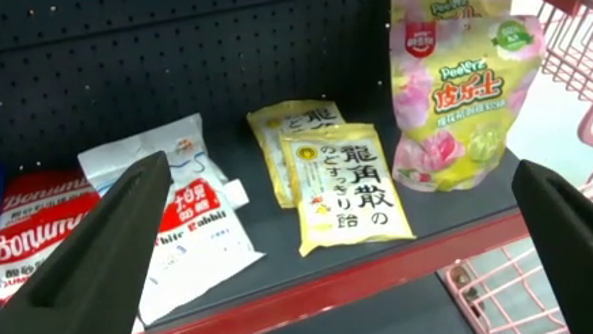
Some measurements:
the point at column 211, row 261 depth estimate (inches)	18.4
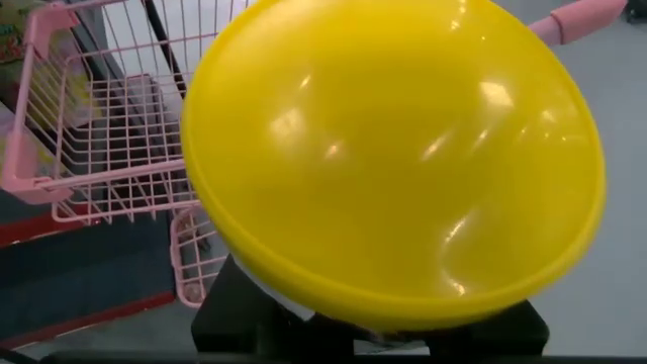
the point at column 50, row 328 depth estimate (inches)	32.1
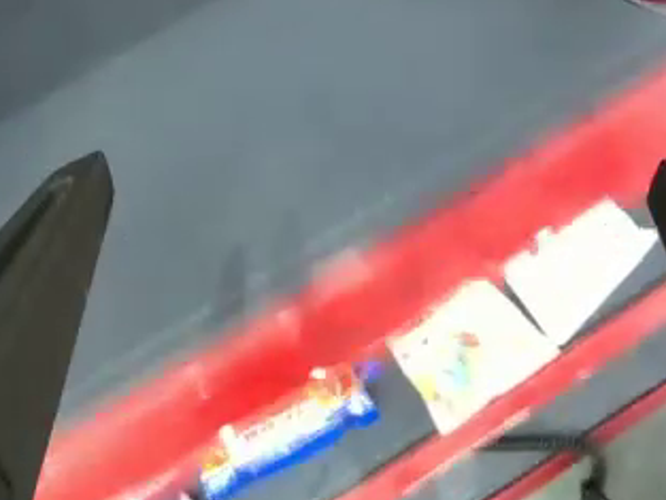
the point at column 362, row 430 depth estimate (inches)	24.2
